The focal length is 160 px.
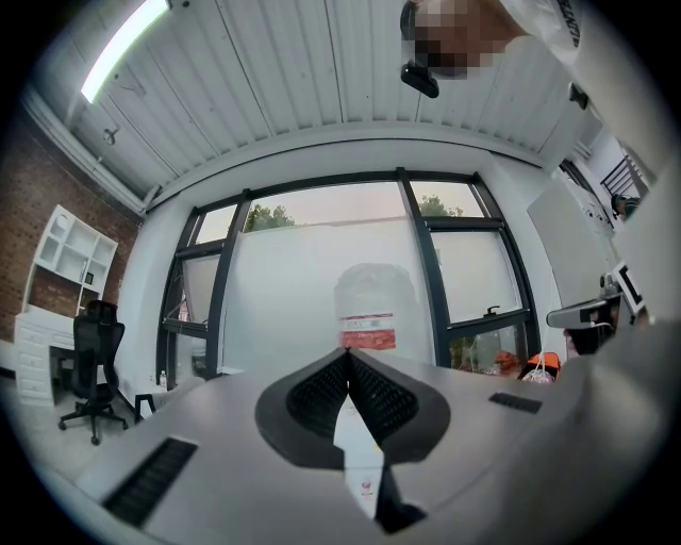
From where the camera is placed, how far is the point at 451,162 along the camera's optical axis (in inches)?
50.59

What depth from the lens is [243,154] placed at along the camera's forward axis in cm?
121.1

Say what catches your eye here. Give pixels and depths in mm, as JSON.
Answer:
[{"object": "bottle", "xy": [372, 309], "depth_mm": 437}]

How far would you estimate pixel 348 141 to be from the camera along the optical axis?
3.969 feet

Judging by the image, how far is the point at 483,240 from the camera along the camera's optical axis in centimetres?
110.4

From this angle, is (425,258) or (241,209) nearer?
(425,258)

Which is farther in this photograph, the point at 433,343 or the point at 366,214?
the point at 366,214

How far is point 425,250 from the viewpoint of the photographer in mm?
1072

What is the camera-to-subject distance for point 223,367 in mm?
991

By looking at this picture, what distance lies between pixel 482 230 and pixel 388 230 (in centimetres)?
84.9

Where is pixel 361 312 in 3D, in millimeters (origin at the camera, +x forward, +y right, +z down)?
(444, 46, 119)

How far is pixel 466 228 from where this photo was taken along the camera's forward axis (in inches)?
44.61

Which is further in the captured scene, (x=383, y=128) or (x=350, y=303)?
(x=383, y=128)

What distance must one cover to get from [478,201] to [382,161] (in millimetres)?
1080

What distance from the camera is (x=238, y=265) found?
1.300m

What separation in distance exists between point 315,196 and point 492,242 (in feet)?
5.556

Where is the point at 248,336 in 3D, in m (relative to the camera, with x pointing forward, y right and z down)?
(1.077, -0.746, 0.512)

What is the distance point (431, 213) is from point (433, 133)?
76.9 centimetres
